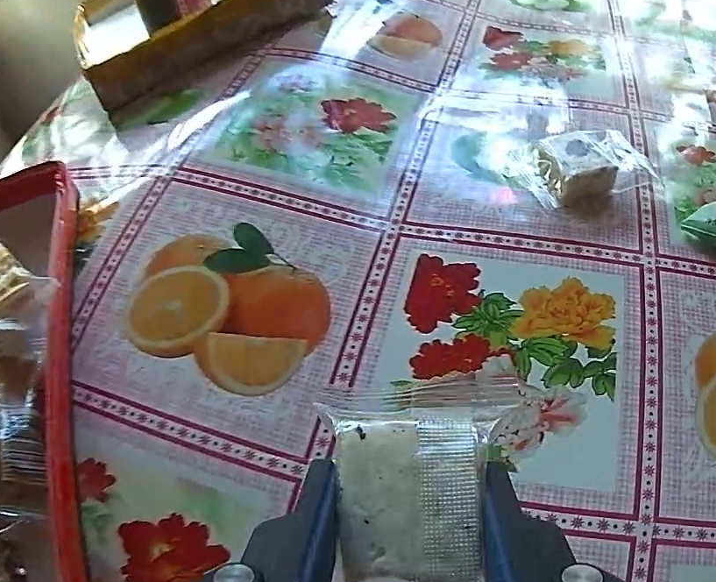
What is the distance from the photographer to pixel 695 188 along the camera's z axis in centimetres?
24.1

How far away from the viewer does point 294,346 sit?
0.710 feet

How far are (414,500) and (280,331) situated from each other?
0.412 ft

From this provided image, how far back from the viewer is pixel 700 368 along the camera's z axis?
18.2cm

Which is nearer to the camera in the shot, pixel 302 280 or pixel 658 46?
pixel 302 280

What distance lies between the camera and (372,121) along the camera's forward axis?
0.974 feet

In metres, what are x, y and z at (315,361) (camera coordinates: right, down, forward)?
(-0.017, 0.028, 0.213)

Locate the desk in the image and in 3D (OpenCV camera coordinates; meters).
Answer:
[273,233], at (-0.039, -0.027, 0.248)

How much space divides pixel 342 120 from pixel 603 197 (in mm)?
147

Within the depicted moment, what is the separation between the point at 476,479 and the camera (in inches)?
4.11

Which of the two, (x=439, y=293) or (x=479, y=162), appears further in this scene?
(x=479, y=162)

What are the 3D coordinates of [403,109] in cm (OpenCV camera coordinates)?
(2.5, -10.8, 30.6)

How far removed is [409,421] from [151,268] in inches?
6.47

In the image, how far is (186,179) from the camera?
0.264 m

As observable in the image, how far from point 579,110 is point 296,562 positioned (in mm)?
296

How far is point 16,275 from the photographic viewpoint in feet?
0.592

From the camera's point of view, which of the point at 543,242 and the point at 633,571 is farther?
the point at 543,242

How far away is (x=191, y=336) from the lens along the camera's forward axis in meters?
0.216
